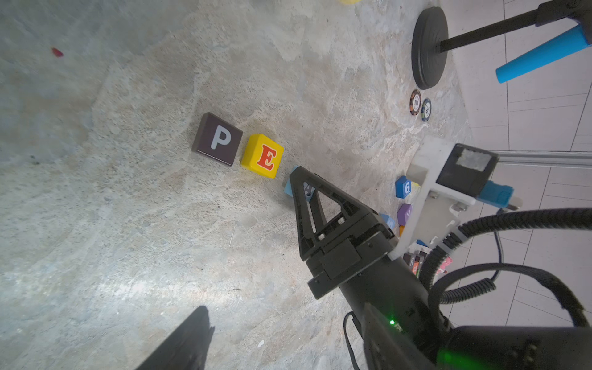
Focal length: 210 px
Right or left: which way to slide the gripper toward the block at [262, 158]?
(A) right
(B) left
B
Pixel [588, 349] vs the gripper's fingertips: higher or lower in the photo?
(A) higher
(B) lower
B
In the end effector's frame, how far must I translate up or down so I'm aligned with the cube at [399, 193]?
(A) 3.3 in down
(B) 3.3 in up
A
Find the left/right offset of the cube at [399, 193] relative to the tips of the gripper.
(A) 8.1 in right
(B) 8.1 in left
A
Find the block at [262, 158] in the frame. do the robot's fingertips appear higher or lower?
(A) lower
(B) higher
A
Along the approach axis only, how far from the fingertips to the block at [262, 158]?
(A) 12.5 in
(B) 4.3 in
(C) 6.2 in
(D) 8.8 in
B
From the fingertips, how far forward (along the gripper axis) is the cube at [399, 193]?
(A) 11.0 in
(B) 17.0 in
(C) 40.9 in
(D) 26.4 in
A
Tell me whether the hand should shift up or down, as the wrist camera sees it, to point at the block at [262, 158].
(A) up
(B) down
A
